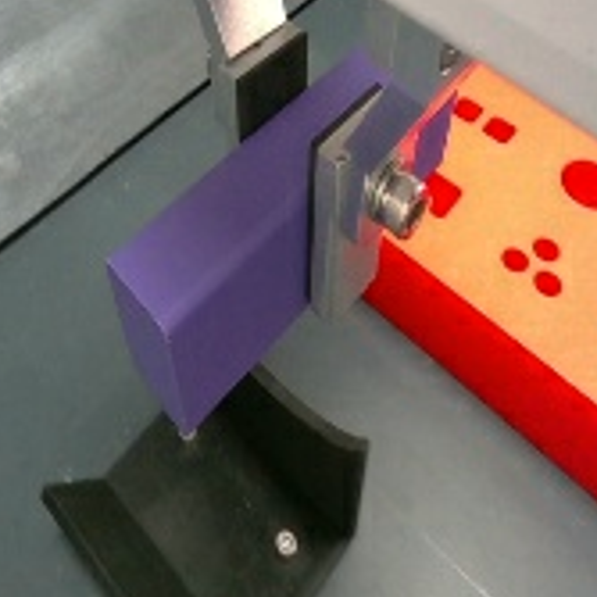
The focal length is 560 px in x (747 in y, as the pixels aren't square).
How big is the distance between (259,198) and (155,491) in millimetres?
197

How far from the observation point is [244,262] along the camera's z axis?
13.3cm

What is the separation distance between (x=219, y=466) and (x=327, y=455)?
7.5cm

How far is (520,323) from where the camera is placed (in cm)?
29.9

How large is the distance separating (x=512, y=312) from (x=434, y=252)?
0.050m

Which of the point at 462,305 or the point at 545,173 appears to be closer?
the point at 462,305

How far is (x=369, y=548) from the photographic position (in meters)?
0.289

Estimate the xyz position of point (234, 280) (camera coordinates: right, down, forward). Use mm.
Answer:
(-15, -3, 132)

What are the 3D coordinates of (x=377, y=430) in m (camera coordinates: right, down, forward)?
(0.045, 0.058, 0.324)

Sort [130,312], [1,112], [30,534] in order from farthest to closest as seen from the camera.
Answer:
[1,112] → [30,534] → [130,312]

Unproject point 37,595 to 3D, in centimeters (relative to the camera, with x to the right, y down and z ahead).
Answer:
(-13.6, 11.5, 27.5)

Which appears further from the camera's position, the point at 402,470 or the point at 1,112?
the point at 1,112

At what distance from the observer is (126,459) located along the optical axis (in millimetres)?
305

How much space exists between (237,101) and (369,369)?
220mm

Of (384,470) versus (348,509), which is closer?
(348,509)

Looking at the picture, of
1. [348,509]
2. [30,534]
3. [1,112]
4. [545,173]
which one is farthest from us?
[1,112]

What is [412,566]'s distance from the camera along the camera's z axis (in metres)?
0.284

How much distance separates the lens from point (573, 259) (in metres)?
0.322

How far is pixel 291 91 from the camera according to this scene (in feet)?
0.523

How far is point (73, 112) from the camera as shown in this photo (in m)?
0.423

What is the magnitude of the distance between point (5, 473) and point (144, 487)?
0.086m

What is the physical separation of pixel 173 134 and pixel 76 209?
9.2 cm

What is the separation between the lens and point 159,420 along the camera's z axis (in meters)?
0.318
